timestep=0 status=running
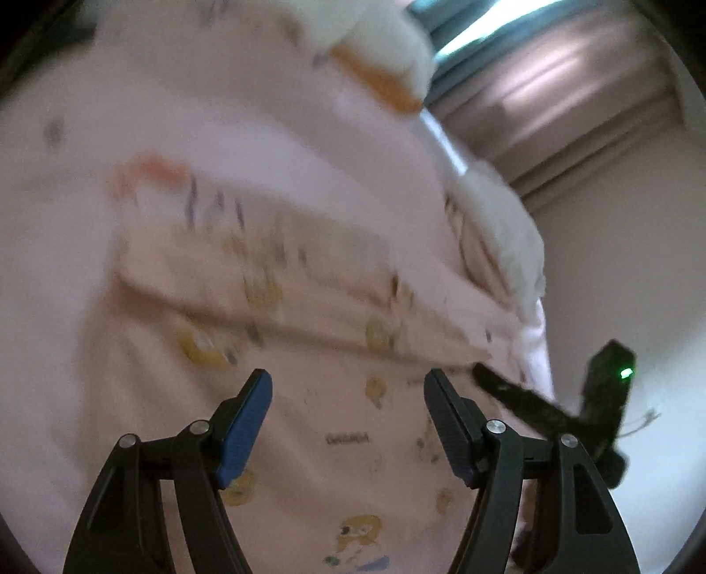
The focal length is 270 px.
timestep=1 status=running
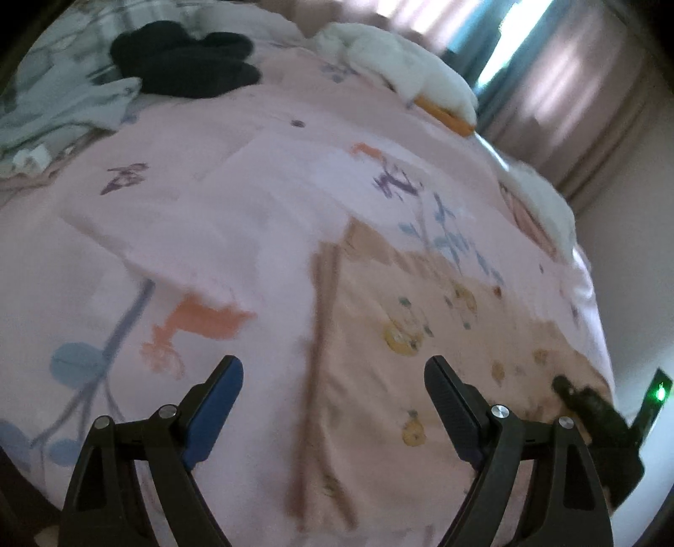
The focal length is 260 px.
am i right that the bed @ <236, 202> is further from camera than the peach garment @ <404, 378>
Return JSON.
{"result": true}
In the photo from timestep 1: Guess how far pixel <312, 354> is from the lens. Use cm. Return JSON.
{"result_cm": 15}
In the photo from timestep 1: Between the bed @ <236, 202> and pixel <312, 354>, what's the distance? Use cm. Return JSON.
{"result_cm": 14}
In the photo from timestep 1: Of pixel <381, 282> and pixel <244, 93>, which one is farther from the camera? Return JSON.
{"result": "pixel <244, 93>"}
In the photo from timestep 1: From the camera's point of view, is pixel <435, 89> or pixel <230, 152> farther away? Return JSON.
{"result": "pixel <435, 89>"}
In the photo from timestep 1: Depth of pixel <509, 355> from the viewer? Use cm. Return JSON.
{"result_cm": 23}
